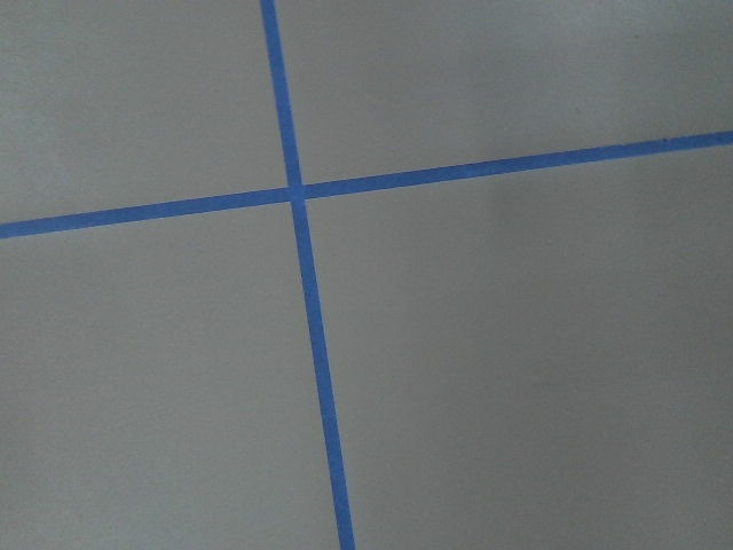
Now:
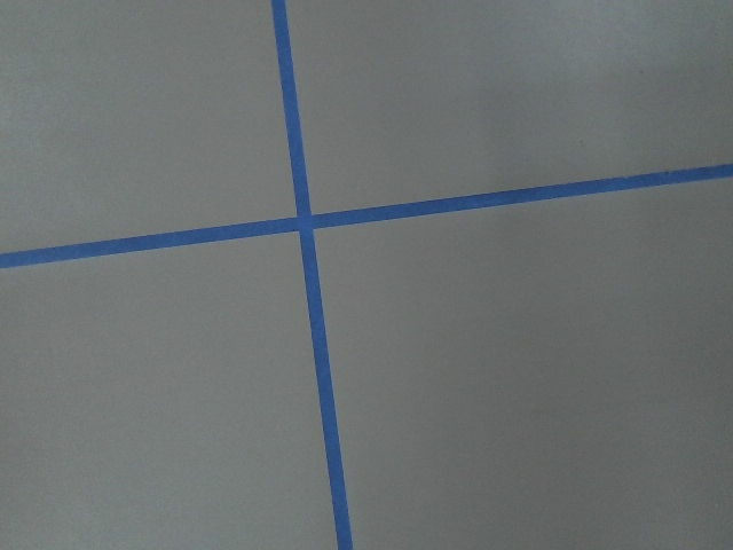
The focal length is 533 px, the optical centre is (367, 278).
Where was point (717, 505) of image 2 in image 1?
out of view
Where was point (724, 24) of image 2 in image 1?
out of view
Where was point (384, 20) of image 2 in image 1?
out of view
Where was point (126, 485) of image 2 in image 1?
[173, 442]
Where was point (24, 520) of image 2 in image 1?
[68, 471]
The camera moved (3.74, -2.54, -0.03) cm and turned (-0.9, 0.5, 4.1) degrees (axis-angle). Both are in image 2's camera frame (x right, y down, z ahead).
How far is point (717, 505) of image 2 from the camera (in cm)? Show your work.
In image 1: out of view, so can't triangulate
Estimated depth ~ 37.7 cm
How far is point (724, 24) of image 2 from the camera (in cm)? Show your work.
In image 1: out of view, so can't triangulate
Estimated depth ~ 39.6 cm
